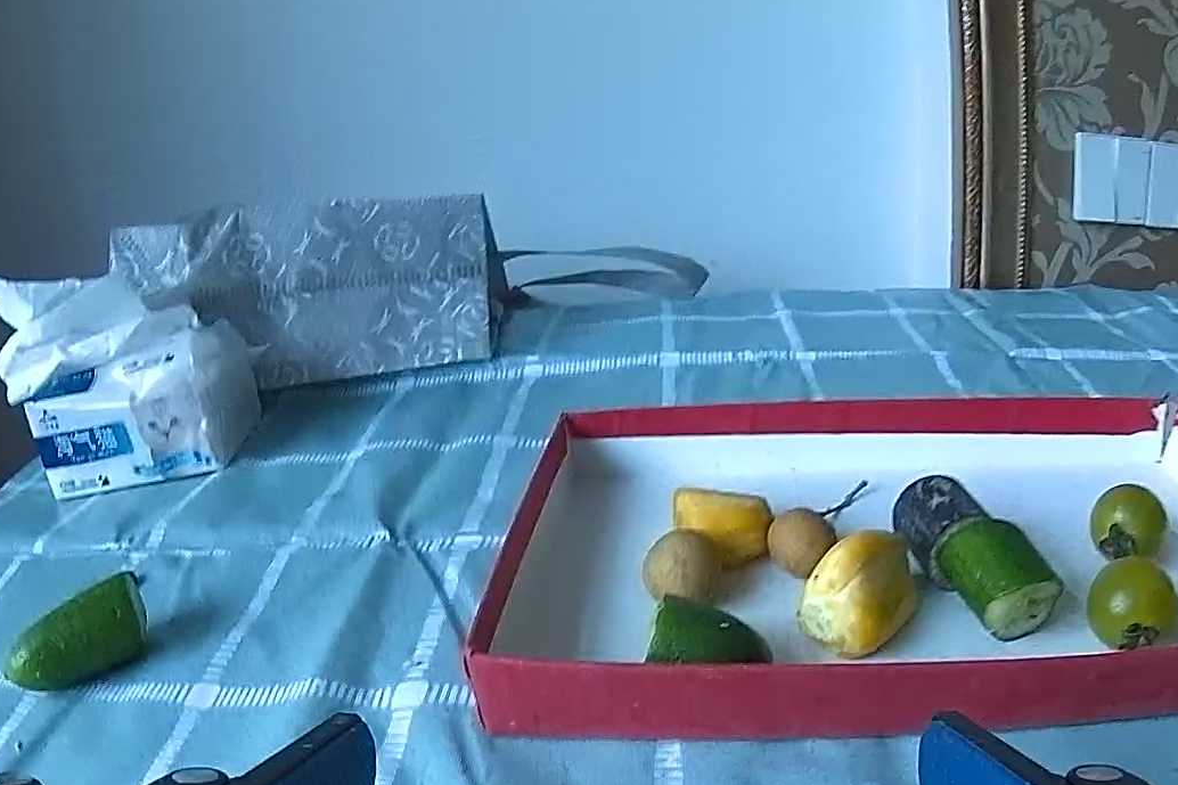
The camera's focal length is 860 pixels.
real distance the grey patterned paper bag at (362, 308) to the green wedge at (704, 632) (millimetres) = 405
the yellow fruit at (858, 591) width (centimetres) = 4.8
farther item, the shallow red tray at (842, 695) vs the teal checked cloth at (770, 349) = teal checked cloth
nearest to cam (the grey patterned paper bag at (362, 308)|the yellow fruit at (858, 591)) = yellow fruit
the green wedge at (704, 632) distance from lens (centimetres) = 26.0
